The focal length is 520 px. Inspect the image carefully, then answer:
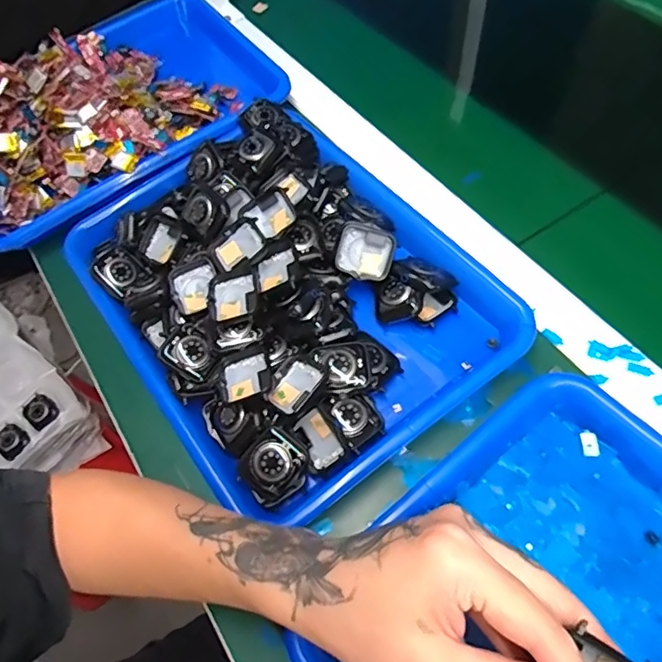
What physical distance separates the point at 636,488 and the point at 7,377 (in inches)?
27.49

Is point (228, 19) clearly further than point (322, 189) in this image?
Yes

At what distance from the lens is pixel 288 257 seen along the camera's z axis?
0.400 metres

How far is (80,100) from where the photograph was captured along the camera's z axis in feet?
1.626

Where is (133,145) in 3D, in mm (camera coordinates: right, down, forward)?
(-185, -173, 488)

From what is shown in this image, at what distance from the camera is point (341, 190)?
45.6 centimetres

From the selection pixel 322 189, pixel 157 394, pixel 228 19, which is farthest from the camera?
pixel 228 19

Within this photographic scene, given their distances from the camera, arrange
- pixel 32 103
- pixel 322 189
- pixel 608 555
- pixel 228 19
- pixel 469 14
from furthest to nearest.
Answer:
pixel 469 14
pixel 228 19
pixel 32 103
pixel 322 189
pixel 608 555

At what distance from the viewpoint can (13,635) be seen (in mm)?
302

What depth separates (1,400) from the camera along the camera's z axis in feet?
2.082

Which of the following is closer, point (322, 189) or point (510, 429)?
point (510, 429)

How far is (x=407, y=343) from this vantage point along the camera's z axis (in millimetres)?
399

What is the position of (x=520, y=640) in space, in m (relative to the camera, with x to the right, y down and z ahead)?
(0.072, 0.118, 0.198)

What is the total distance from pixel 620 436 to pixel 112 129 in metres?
0.489

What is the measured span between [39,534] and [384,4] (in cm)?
81.0

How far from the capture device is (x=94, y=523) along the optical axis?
296 mm

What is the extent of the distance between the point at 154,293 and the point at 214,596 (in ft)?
0.720

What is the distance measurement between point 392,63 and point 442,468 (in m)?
0.750

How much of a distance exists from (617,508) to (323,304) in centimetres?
22.6

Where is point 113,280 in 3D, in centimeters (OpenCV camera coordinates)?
(-17.8, -4.1, 42.1)

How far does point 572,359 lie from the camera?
0.384 m

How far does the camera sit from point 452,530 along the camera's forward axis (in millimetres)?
209
